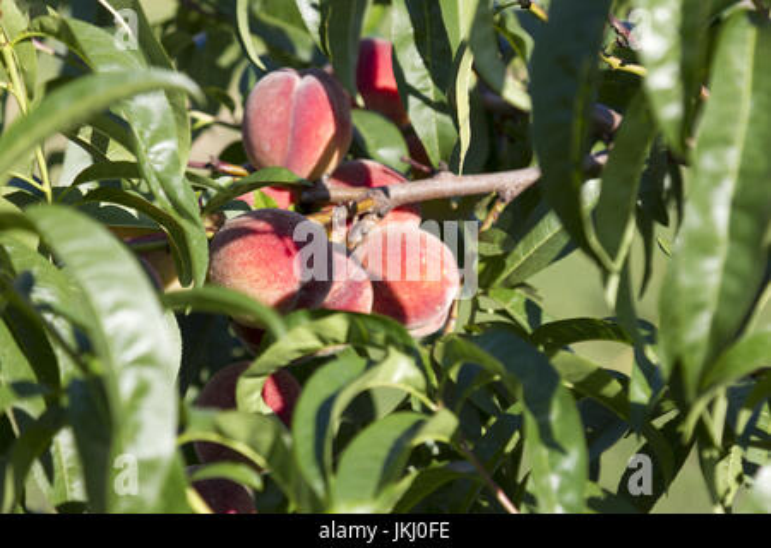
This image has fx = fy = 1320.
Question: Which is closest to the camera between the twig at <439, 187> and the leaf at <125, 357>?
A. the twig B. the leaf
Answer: B. the leaf

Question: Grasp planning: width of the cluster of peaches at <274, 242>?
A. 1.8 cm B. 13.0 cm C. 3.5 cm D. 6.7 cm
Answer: B. 13.0 cm

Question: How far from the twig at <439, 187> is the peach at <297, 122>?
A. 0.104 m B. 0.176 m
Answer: A. 0.104 m

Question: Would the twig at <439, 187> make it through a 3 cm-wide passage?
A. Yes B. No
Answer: A. Yes

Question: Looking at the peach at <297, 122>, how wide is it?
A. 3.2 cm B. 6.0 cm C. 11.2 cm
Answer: B. 6.0 cm

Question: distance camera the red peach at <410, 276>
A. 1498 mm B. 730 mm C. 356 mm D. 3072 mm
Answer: B. 730 mm

